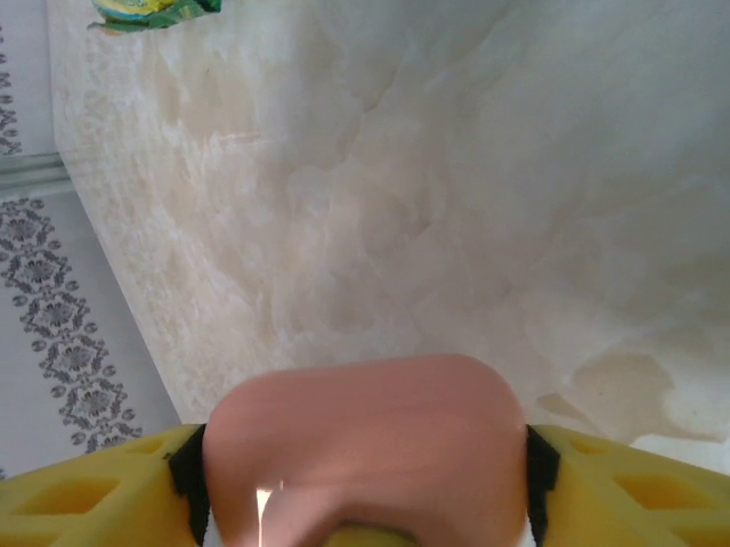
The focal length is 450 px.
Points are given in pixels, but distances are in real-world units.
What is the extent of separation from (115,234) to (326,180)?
385mm

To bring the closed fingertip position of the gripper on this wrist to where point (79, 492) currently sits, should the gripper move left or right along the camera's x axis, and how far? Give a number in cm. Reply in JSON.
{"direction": "left", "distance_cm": 4.6}

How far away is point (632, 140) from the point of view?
98 mm

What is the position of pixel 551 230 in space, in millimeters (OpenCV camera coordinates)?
(49, -13, 118)

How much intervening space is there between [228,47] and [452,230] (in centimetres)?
14.1

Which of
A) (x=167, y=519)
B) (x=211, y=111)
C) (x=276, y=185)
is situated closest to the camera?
(x=167, y=519)

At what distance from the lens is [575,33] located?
99 millimetres

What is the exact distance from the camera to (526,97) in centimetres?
11.2

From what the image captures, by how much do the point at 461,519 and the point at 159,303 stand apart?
0.42m

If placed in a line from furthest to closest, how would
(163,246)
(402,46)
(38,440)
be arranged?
(38,440)
(163,246)
(402,46)

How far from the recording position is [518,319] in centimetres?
13.5

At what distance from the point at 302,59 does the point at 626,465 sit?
0.16 meters

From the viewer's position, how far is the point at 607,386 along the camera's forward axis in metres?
0.12

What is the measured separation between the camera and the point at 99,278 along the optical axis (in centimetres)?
58.7

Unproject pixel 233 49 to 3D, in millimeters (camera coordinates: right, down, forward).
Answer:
(-60, -104, 201)

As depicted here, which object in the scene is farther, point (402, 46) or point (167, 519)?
point (402, 46)

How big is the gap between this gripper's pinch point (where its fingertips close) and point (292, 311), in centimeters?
15.1

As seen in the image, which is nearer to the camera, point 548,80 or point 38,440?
point 548,80

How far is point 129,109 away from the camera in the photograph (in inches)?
12.74

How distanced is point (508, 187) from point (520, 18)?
0.135 feet

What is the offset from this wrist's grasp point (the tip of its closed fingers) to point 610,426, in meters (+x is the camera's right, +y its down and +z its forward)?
(0.067, 0.006, 0.030)

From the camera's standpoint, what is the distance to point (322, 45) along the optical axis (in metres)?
0.16

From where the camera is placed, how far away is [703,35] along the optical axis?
84 millimetres

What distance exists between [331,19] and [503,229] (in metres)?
0.09

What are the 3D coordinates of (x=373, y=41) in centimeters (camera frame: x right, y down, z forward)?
(0.3, -7.5, 14.2)

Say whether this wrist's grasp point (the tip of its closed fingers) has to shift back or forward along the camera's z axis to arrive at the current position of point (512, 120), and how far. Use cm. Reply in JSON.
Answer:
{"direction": "forward", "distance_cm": 2.3}

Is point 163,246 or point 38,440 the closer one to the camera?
point 163,246
